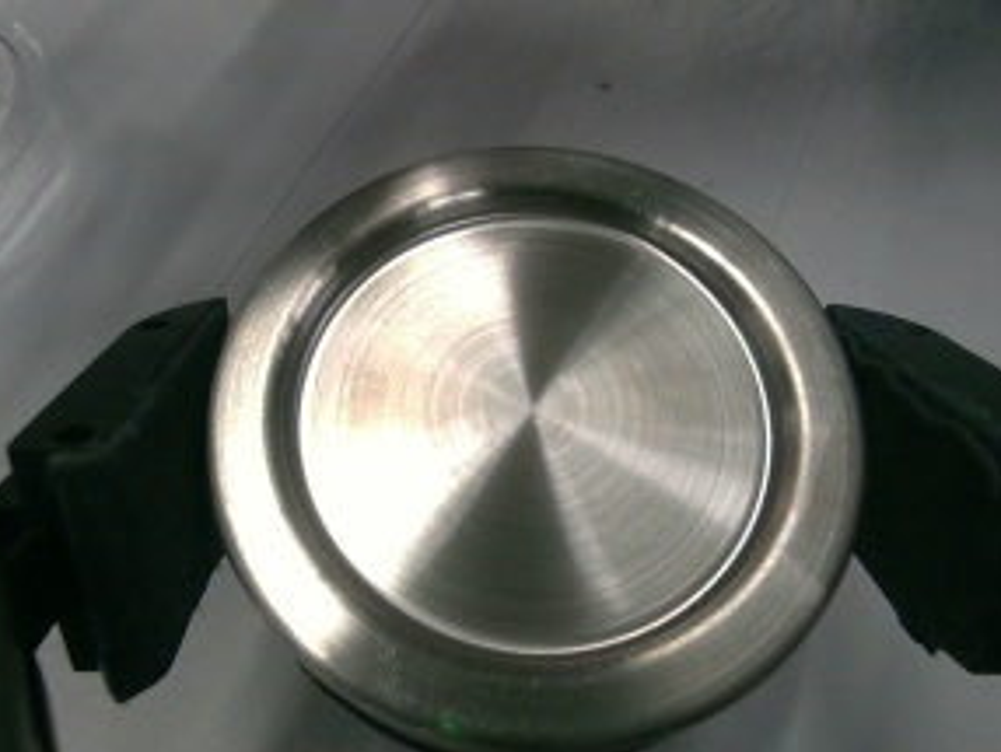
Prompt: Can you tell whether the lid at x=533, y=414 is broader than 4 inches? Reply YES or NO.
Response: NO

Prompt: distance camera the lid at x=533, y=414
Response: That's 3.3 inches.

